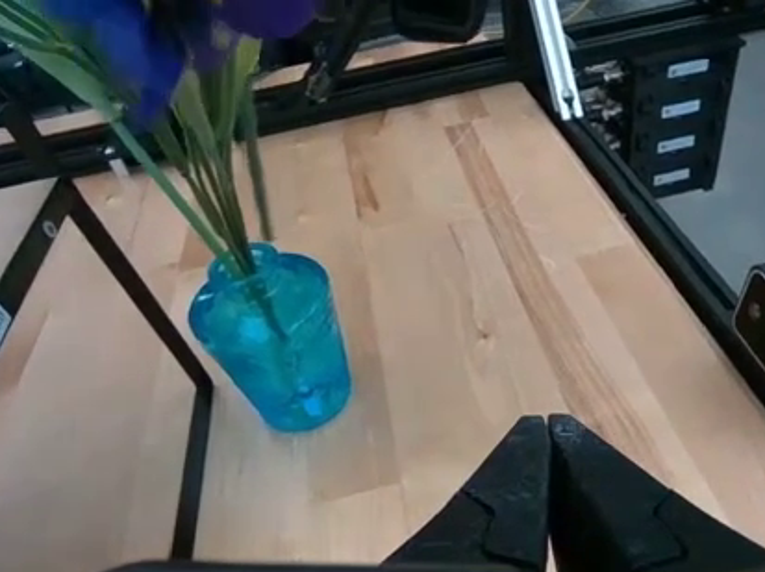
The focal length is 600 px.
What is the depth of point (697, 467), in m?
0.29
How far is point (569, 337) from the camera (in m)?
0.36
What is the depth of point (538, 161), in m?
0.52
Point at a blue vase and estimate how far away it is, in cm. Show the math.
Position in the image: (263, 321)
Edges: (230, 375), (330, 293)
Apparent span = √((330 - 230)² + (375 - 293)²) = 129 px
Actual span ≈ 6.5 cm
Depth = focal length × actual span / apparent span = 600 × 6.5 / 129 = 30.2 cm
